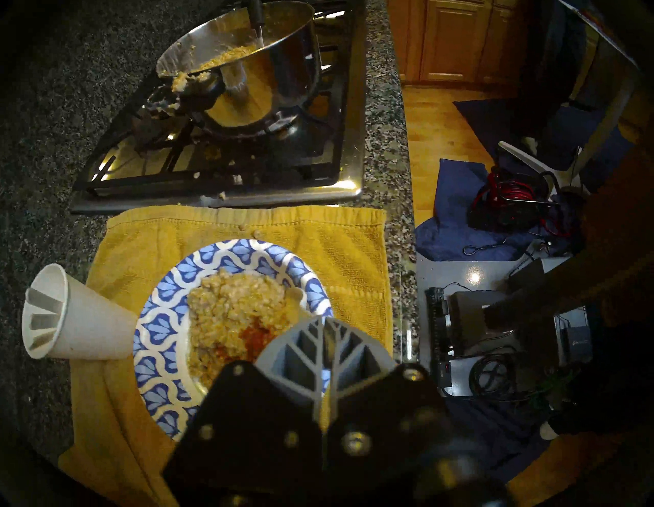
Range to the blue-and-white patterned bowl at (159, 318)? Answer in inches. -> about 8.6 inches
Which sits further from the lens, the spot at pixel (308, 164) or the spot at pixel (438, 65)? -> the spot at pixel (438, 65)
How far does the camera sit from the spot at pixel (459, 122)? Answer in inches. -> about 56.5 inches
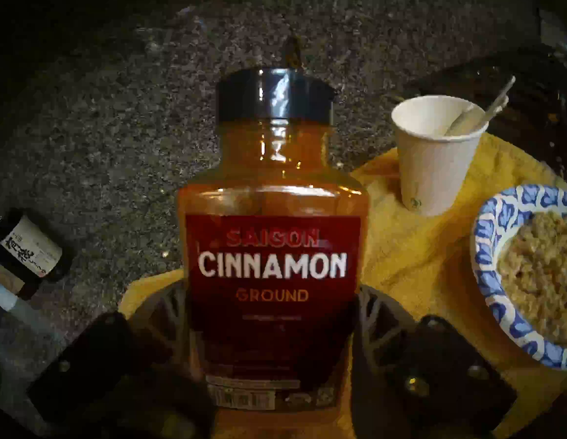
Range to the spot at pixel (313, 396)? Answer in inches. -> about 3.9 inches
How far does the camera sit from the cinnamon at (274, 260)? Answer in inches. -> about 3.4 inches
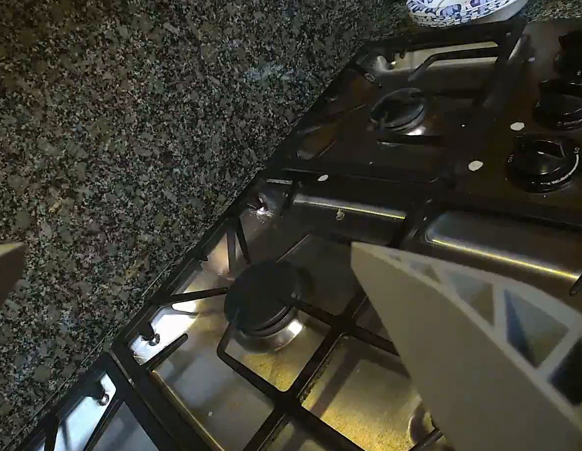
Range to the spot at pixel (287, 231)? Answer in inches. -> about 21.2 inches
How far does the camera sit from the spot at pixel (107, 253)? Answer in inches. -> about 22.8 inches
